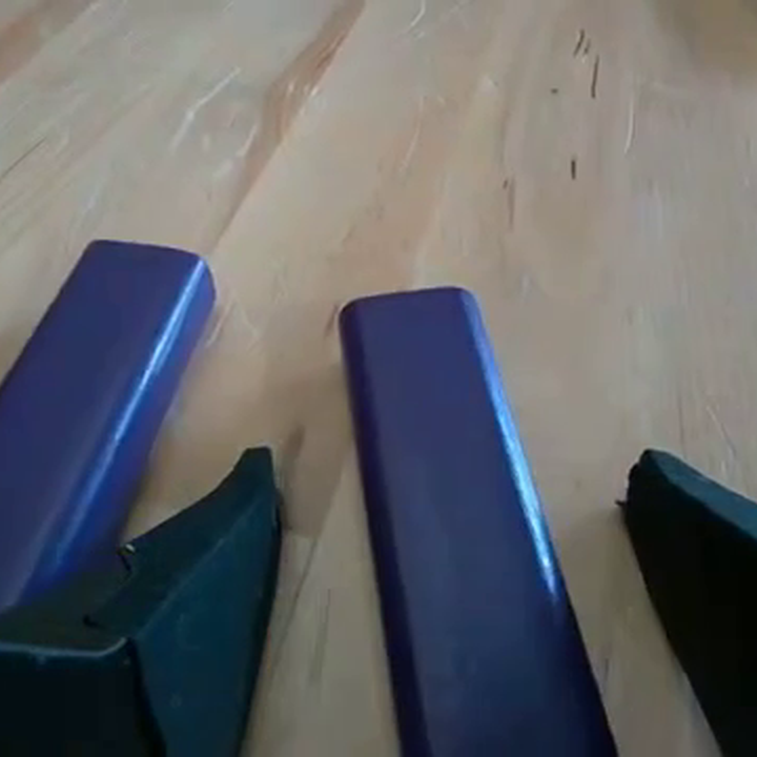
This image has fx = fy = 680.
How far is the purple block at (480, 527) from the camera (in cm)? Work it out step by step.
Physical size ≈ 2.4 cm
Opposite edges: (371, 545), (543, 518)
Apparent size = √((543 − 371)² + (545 − 518)²) = 174 px
Depth = focal length × physical size / apparent size = 680 × 2.4 / 174 = 9.4 cm
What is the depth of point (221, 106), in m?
0.168
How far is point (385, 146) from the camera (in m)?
0.161
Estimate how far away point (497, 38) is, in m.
0.188
